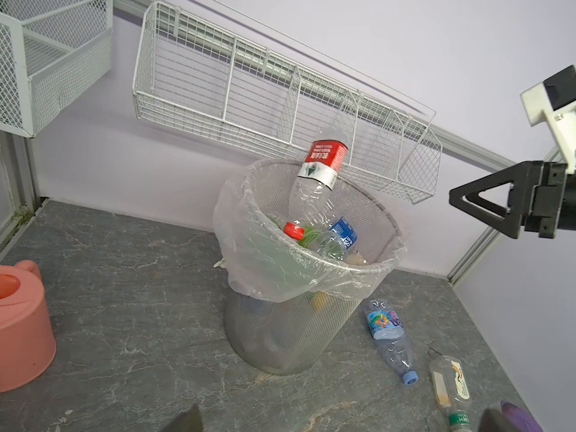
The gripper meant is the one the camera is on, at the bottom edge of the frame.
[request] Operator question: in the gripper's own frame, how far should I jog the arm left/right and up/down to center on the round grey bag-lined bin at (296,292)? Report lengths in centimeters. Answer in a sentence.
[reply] It's 4.3cm to the left and 11.4cm down in the gripper's frame.
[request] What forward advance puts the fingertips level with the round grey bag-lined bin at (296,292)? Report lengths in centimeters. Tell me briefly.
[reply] Around 25.4cm to go.
